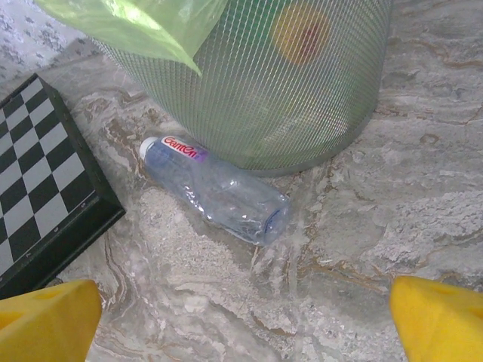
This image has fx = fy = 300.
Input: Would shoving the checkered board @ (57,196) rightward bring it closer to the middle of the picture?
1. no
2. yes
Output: 2. yes
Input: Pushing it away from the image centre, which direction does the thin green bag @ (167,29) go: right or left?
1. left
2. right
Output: 1. left
